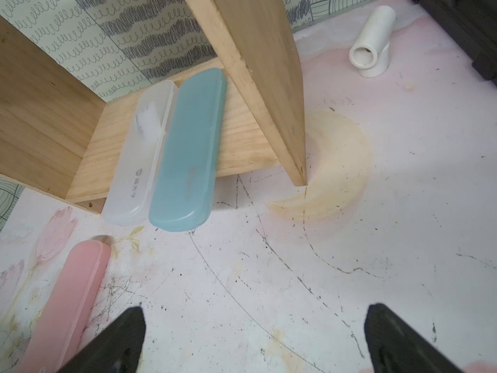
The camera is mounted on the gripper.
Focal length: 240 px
Considering the pink case at pixel (56,336) and the white roll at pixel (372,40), the object farther from the gripper's fingertips is the pink case.
Taking the light blue case at pixel (186,180) as reference, the white roll appears on the right side in the photo.
Vertical direction of the pink case at pixel (56,336) from the light blue case at pixel (186,180) in the frame: down
